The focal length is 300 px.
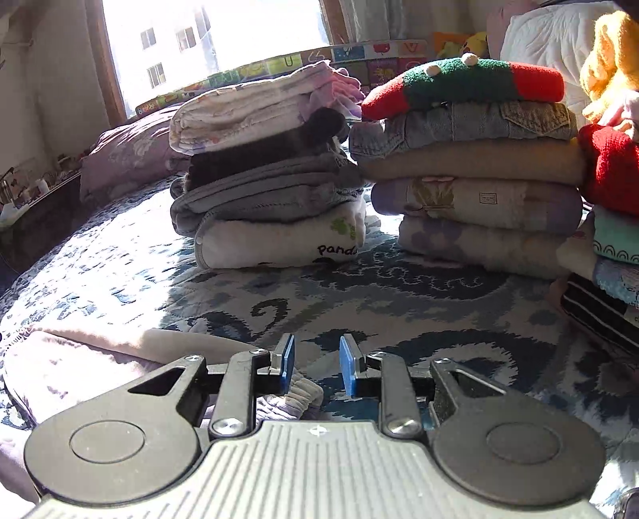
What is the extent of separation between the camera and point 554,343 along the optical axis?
169 mm

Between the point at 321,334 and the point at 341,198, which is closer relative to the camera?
the point at 321,334

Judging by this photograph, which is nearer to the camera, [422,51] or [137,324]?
[137,324]

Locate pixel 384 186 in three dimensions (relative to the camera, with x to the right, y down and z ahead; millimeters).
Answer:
(72, -88, 300)

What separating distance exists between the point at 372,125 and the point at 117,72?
193.4 centimetres

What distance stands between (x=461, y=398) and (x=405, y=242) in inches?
10.16

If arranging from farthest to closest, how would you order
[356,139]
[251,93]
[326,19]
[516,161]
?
[326,19]
[251,93]
[356,139]
[516,161]

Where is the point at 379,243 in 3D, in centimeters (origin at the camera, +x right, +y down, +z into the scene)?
(7.3, -3.1, 34.2)

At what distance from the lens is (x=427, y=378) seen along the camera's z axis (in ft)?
0.276

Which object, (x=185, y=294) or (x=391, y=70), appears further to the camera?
(x=391, y=70)

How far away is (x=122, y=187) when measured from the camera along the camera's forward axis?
1.061m

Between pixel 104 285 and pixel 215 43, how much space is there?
1.528 meters

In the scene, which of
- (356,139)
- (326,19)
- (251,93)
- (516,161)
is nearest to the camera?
(516,161)

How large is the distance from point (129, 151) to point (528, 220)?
1.317 m

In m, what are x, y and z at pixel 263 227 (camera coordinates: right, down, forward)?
(-0.058, -0.047, 0.325)

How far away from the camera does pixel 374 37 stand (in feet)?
3.819

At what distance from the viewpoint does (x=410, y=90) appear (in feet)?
0.690

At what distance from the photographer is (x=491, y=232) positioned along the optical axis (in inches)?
9.67

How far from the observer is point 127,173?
40.45 inches

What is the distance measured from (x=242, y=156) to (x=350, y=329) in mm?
242

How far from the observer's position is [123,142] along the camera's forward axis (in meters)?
0.988

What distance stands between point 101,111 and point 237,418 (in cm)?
216.3

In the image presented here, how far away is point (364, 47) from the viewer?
1204 mm
